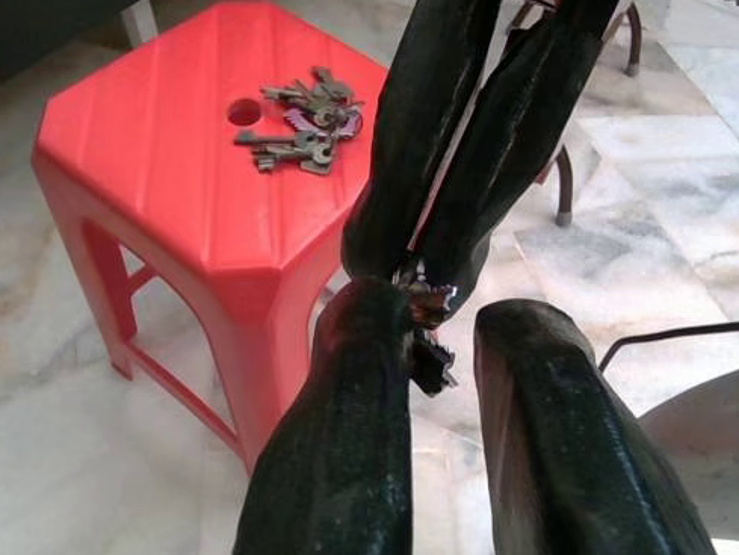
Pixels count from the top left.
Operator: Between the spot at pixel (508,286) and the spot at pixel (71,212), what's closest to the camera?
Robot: the spot at pixel (71,212)
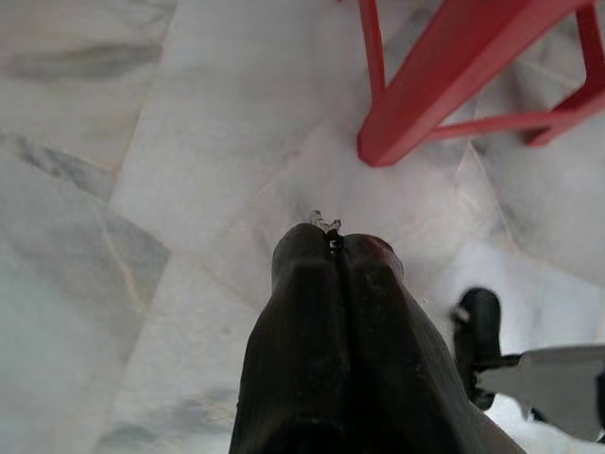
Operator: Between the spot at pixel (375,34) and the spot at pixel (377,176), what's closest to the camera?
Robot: the spot at pixel (375,34)
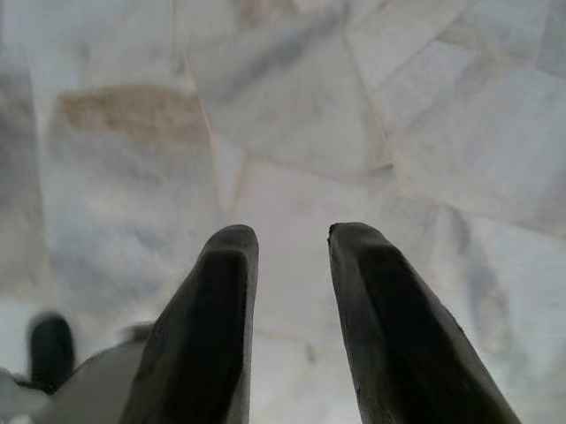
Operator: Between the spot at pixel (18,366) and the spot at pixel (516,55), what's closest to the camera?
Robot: the spot at pixel (18,366)
